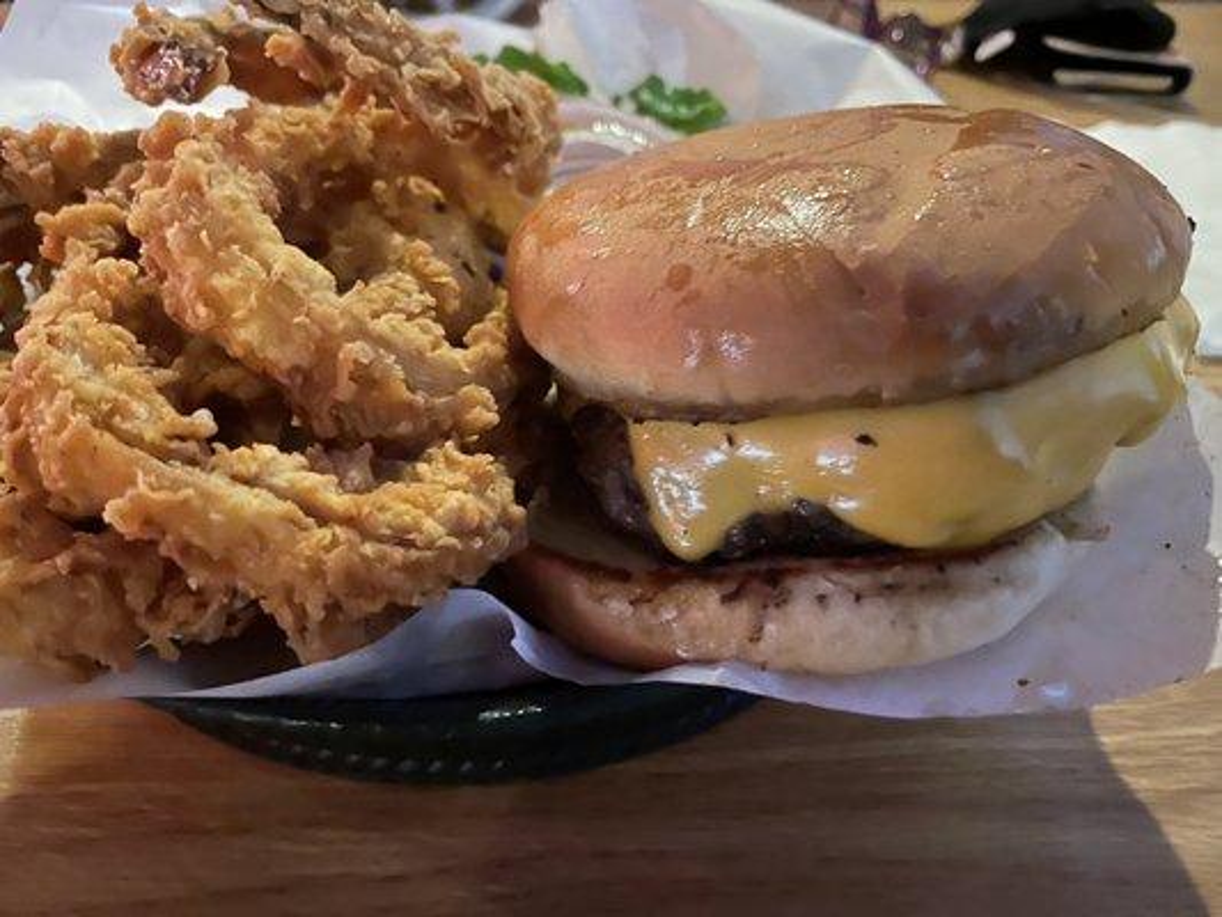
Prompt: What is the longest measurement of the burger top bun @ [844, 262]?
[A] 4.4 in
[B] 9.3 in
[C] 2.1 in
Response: [A]

